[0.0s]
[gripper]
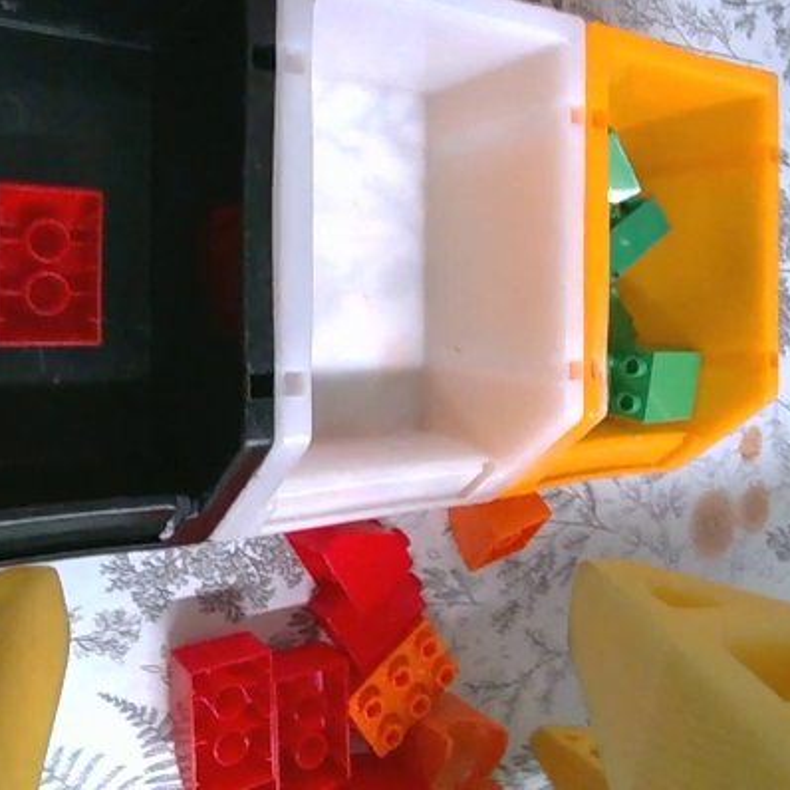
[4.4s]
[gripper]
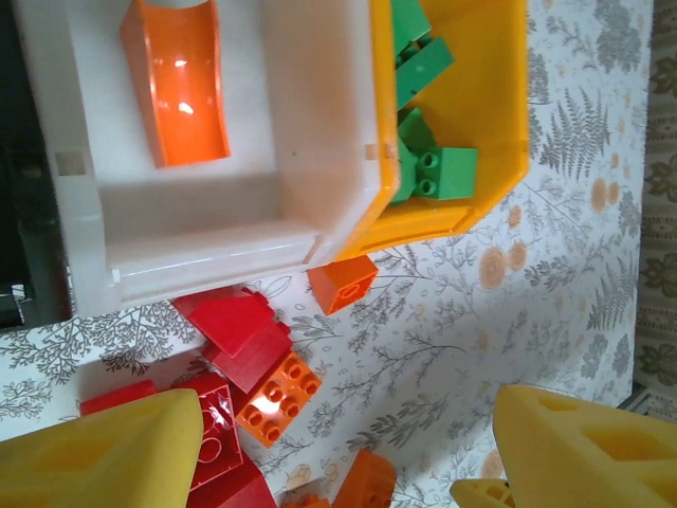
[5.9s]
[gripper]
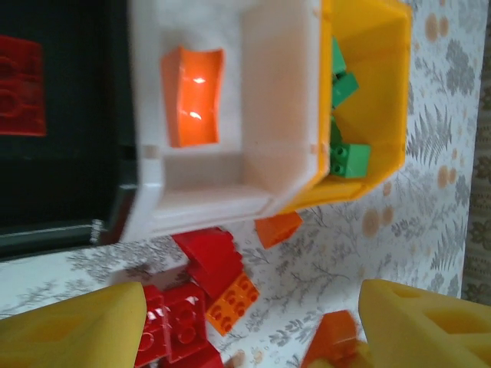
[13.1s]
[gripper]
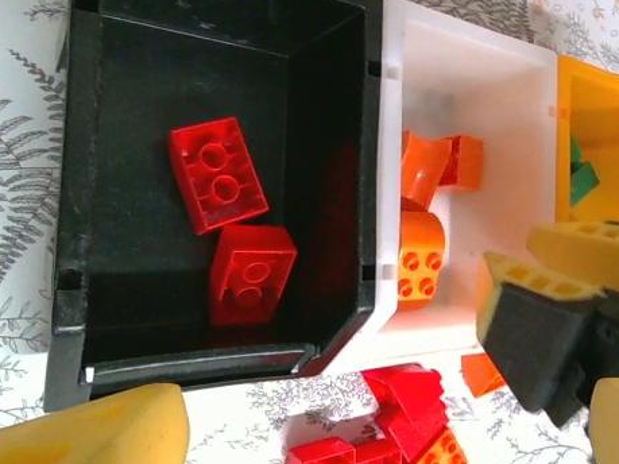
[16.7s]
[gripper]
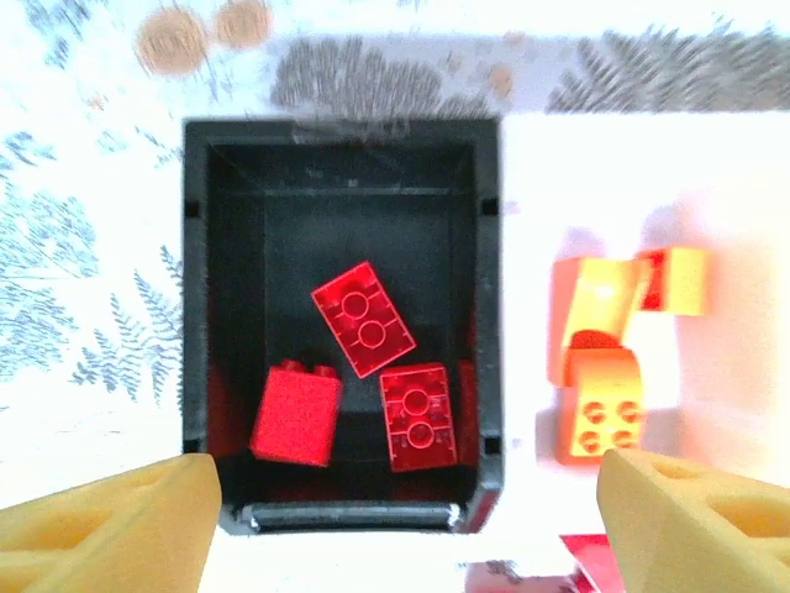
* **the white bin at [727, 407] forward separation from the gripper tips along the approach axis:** 10.4 cm
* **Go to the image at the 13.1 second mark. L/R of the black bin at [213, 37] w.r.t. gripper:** left
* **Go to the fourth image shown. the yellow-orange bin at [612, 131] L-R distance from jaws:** 16.9 cm right
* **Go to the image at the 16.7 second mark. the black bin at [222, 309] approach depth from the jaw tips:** 10.5 cm
